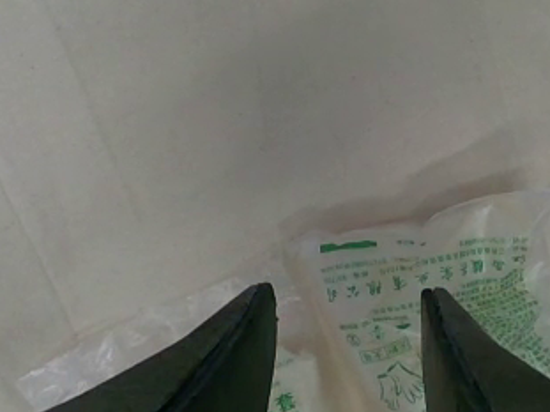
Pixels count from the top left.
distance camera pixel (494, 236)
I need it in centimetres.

22.0

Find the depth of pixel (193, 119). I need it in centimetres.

23.5

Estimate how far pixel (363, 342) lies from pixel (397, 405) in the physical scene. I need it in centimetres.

2.5

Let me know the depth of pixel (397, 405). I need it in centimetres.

22.9

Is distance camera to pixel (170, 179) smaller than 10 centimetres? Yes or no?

No

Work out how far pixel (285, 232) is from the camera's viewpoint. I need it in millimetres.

243

